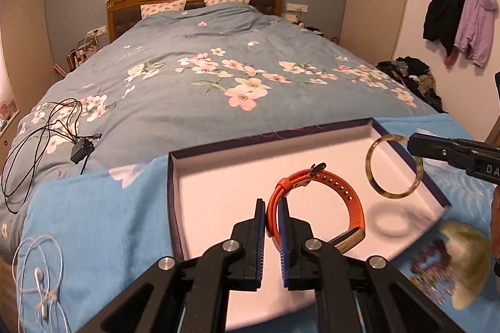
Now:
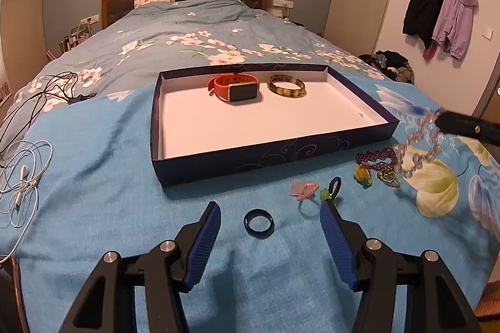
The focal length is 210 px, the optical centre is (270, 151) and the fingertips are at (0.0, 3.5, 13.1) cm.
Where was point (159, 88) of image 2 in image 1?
[172, 178]
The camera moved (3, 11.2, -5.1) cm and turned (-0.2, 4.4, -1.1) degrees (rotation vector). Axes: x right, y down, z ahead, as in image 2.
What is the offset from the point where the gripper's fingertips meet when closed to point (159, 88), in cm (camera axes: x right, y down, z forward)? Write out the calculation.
Match in image 1: (172, 178)
Lens distortion: too large to triangulate
Depth ≈ 24.3 cm
Right of the camera ≈ -14.8 cm
Down from the camera ≈ -8.3 cm
From the fingertips = (right, down, depth) - fingertips = (-14.8, -8.3, 24.3) - (0.0, 3.5, 13.1) = (-14.8, -11.8, 11.2) cm
Would the fingertips close on that exact spot? no
